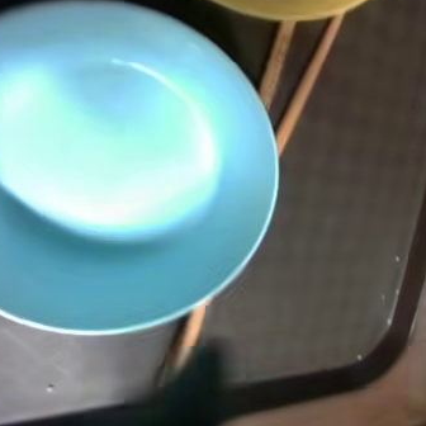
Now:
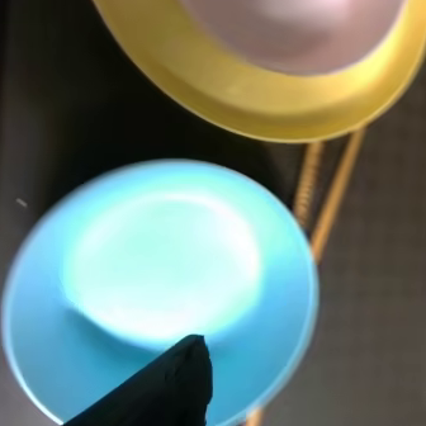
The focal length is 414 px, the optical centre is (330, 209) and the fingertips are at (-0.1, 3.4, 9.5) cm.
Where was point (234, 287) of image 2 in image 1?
[184, 180]
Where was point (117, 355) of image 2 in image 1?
[45, 238]
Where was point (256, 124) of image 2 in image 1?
out of view
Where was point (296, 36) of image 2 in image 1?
out of view
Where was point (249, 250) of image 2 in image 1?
[204, 139]
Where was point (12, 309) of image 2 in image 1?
out of view
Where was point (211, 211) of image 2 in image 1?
[163, 88]
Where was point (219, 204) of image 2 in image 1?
[173, 79]
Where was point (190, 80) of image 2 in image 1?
out of view
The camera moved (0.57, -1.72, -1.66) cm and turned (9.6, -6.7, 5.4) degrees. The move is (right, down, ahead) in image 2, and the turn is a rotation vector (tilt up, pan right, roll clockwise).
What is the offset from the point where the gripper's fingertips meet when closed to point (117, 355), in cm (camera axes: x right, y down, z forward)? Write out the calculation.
In image 1: (45, 238)
Lens distortion: small
With the camera's turn undone = (45, 238) rotated by (-9.6, 6.7, -5.4) degrees = (111, 328)
Disparity in y = 328 - 355 = -27 px
Pixels from centre = 328 - 209 = 119 px
Depth = (focal length · move down - pixels from centre · move ahead) / disparity = (414 · (-1.72) - 119 · (-1.66)) / (-27) = (-712.08 - (-197.54)) / (-27) = -514.54 / (-27) = 19.1 cm
Right of the camera ≈ -10.0 cm
Down from the camera ≈ 6.8 cm
From the fingertips = (right, down, depth) - fingertips = (-10.0, 6.8, 19.1) - (-0.1, 3.4, 9.5) = (-9.9, 3.4, 9.6) cm
Between the fingers? no
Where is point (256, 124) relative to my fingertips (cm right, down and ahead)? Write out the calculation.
In image 1: out of view, so can't triangulate
Depth ≈ 21.3 cm
Right of the camera = (x - centre x) · depth / focal length = (256 - 330) · 21.3 / 414 = -3.8 cm
Down from the camera = (y - centre y) · depth / focal length = (124 - 209) · 21.3 / 414 = -4.4 cm
From the fingertips = (right, down, depth) - fingertips = (-3.8, -4.4, 21.3) - (-0.1, 3.4, 9.5) = (-3.7, -7.8, 11.8) cm
Between the fingers? no
